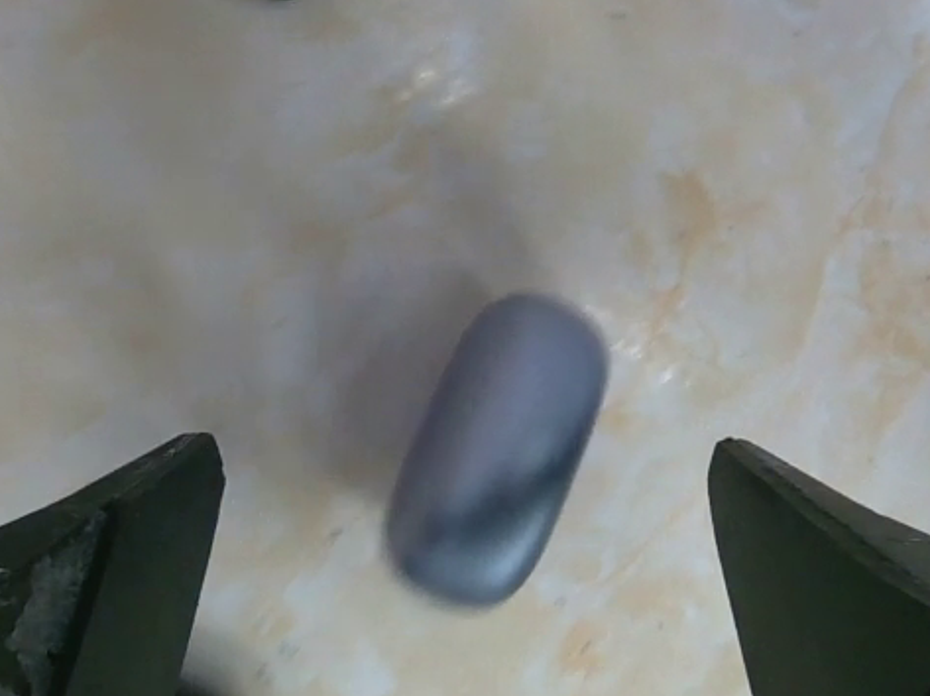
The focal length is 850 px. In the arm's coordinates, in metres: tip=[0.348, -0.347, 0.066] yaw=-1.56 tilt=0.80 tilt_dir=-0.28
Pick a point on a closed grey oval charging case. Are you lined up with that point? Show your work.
Closed grey oval charging case: at (496, 447)
Where the gripper would land if lowered vertically: (442, 449)
Error right in the picture ≈ 0.008 m
Error up in the picture ≈ 0.001 m
Picture right, in the arm's axes = (cos(yaw), sin(yaw)) = (cos(-1.56), sin(-1.56)) = (0.011, -1.000)
Picture up, in the arm's axes = (-sin(yaw), cos(yaw)) = (1.000, 0.011)
Move = error right × picture right + error up × picture up = 0.008 × (0.011, -1.000) + 0.001 × (1.000, 0.011) = (0.001, -0.008) m
Target = tip + move = (0.348, -0.347) + (0.001, -0.008) = (0.349, -0.355) m
Distance to move = √(0.001² + (-0.008)²) = 0.008 m
Lined up (within 0.02 m)? 0.008 < 0.02, so yes
